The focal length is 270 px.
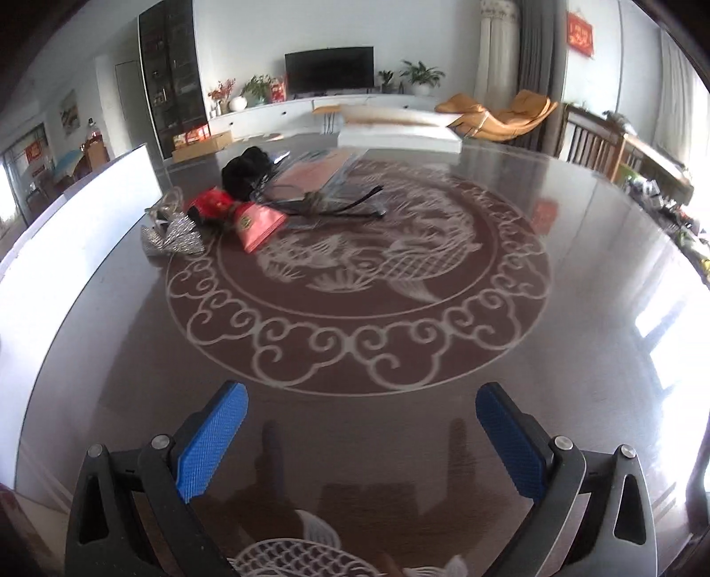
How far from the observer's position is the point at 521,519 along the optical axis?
0.351 ft

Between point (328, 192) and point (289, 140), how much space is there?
1.196ft

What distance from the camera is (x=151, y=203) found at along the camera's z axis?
33.5 cm

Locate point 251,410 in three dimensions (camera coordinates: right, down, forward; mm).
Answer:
(-71, 67, 164)

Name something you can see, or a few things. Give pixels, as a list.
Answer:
- flat black television [328,70]

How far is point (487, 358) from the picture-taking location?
0.18 metres

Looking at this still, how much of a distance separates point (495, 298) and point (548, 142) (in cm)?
302.4

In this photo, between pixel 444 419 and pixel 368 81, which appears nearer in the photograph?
pixel 444 419

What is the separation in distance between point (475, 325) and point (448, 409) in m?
0.07

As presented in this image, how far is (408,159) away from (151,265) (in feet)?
1.46

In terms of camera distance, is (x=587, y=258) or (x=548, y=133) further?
(x=548, y=133)

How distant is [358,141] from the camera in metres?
0.48

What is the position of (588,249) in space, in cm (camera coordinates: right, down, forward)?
(31.2, -8.0, 27.3)

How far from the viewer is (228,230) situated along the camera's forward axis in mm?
307

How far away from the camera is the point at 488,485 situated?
126 millimetres

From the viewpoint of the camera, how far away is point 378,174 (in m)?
0.39

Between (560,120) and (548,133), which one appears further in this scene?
(548,133)

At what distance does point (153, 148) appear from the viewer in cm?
281.6
